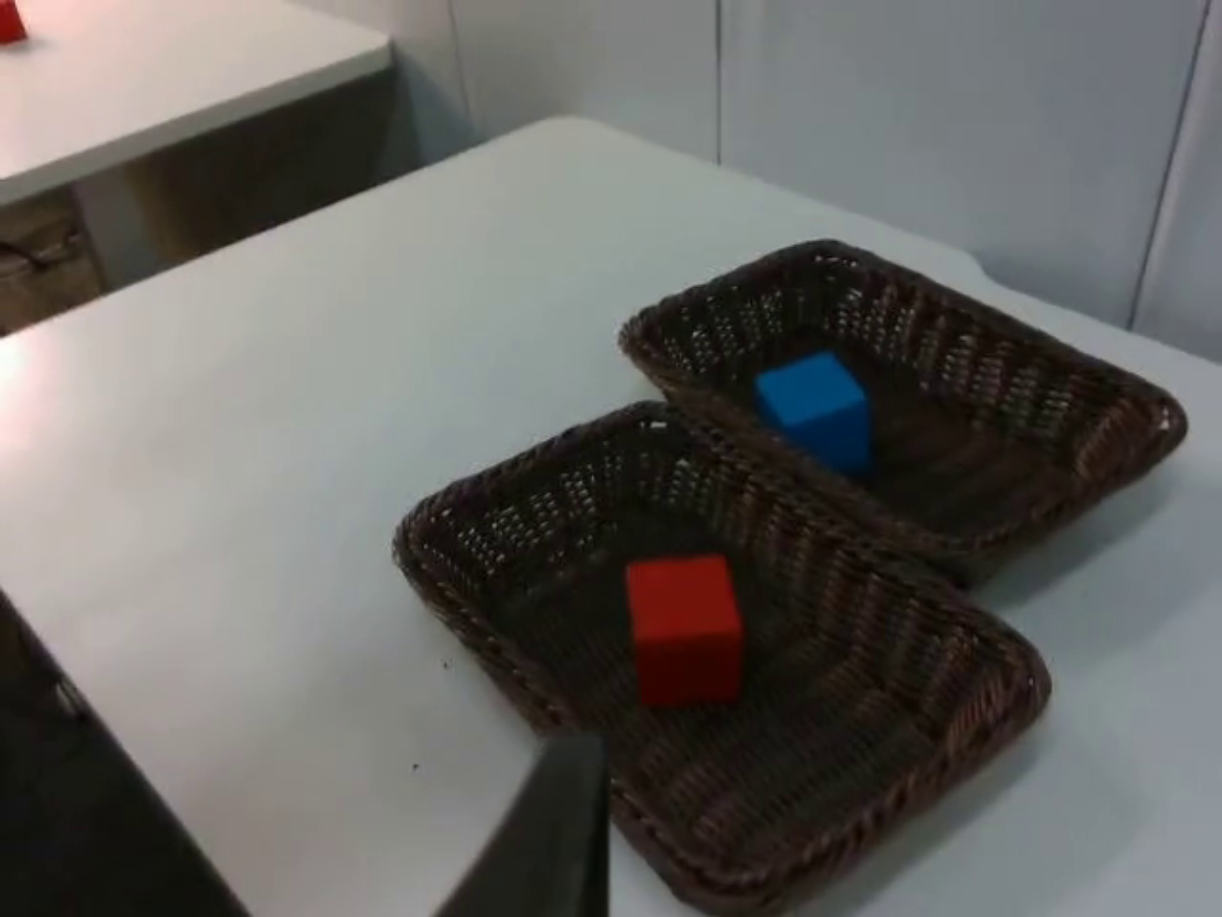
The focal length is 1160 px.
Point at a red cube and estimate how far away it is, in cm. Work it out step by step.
Position in the image: (680, 597)
Edges: (680, 557), (694, 702)
Size in the image = √((694 - 680)² + (702 - 557)²) = 146 px
True size ≈ 6.9 cm
Depth = focal length · true size / size in the image = 1160 · 6.9 / 146 = 54.8 cm
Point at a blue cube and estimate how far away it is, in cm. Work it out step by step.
Position in the image: (812, 402)
Edges: (779, 367), (869, 458)
Size in the image = √((869 - 779)² + (458 - 367)²) = 128 px
True size ≈ 7.5 cm
Depth = focal length · true size / size in the image = 1160 · 7.5 / 128 = 68.0 cm
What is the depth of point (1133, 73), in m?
0.756
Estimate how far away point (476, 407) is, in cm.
79.3
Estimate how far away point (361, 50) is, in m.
1.328
